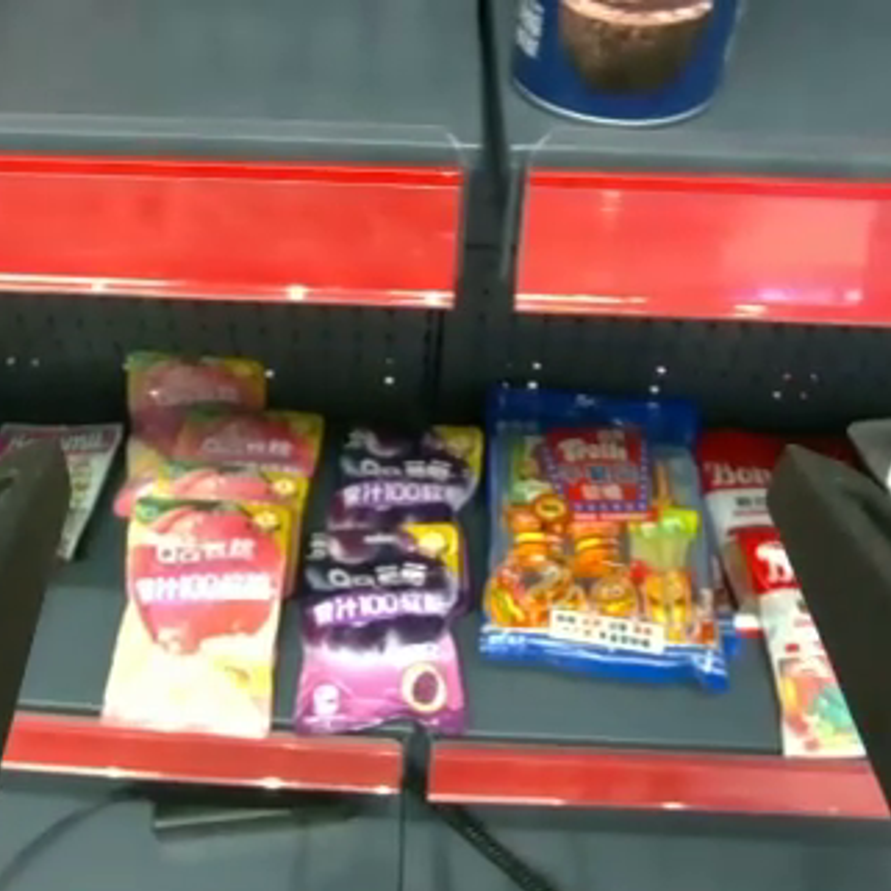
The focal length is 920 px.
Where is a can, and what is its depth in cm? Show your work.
Pixel: (620, 59)
Endpoints: (514, 62), (725, 62)
Size in the image = 725 - 514 = 211 px
True size: about 6.0 cm
Distance = focal length * true size / size in the image = 920 * 6.0 / 211 = 26.2 cm
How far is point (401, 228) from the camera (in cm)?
26.8
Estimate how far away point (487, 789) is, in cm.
59.7
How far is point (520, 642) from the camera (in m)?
0.594
